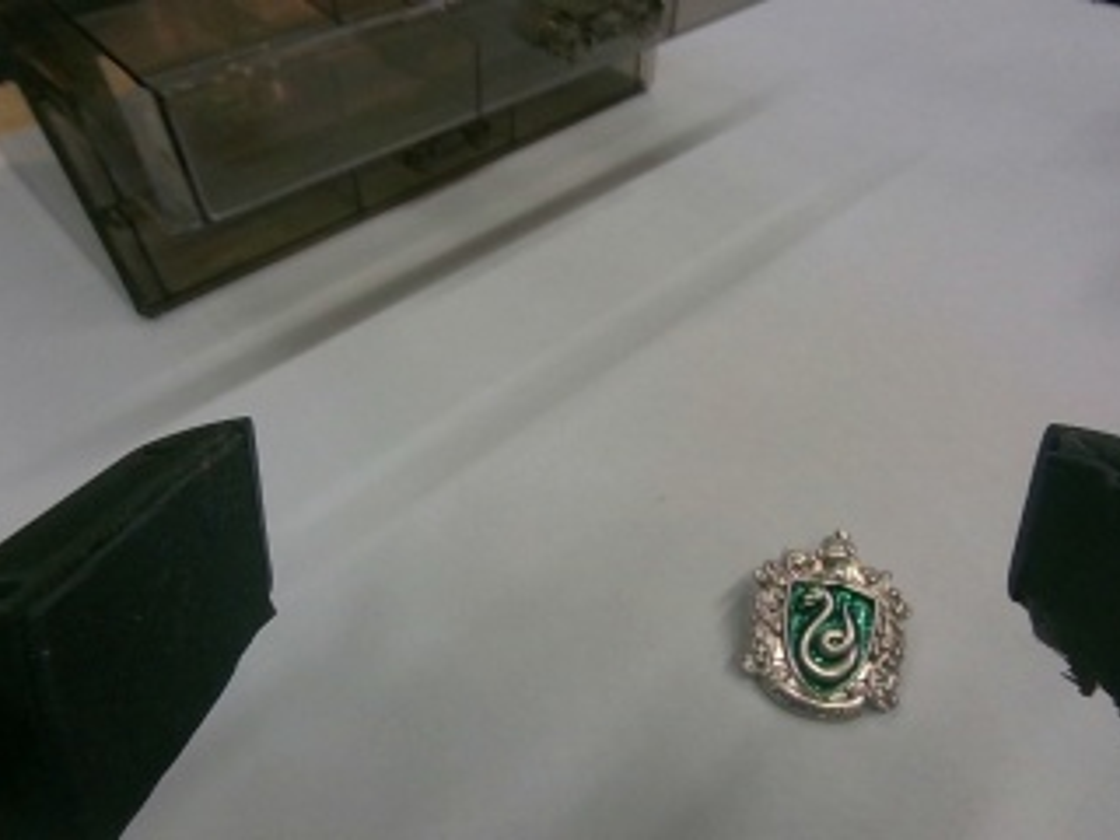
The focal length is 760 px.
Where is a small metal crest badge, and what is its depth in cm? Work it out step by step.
Pixel: (820, 659)
Edges: (816, 716), (838, 535)
Apparent size = √((838 - 816)² + (716 - 535)²) = 182 px
Real size ≈ 3.9 cm
Depth = focal length × real size / apparent size = 760 × 3.9 / 182 = 16.3 cm
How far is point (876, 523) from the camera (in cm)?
19.3
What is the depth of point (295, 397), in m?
0.218
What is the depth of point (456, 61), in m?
0.175
